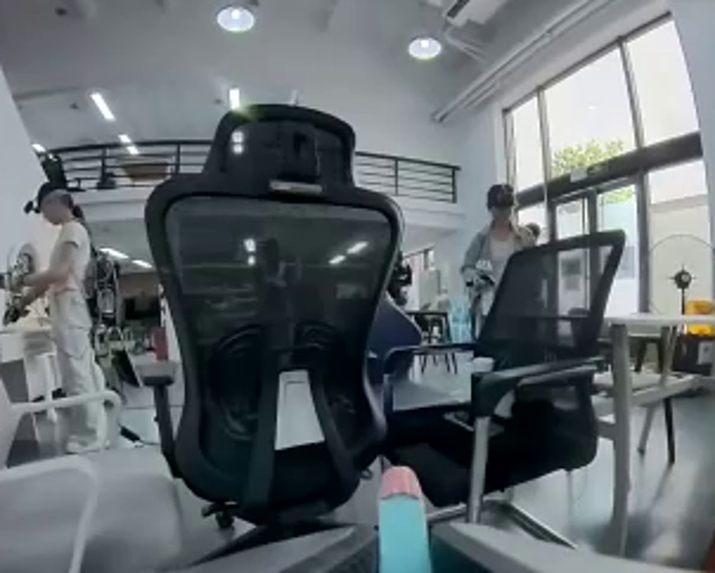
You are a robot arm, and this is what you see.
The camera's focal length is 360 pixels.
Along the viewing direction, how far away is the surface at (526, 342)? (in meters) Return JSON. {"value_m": 0.906}
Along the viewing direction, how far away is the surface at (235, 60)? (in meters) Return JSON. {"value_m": 4.965}
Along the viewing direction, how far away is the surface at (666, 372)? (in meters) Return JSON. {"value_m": 1.167}
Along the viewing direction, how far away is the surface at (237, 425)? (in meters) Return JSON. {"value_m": 0.680}
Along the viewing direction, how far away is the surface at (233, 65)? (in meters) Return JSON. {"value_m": 4.980}
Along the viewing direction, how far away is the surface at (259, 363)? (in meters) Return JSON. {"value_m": 0.717}
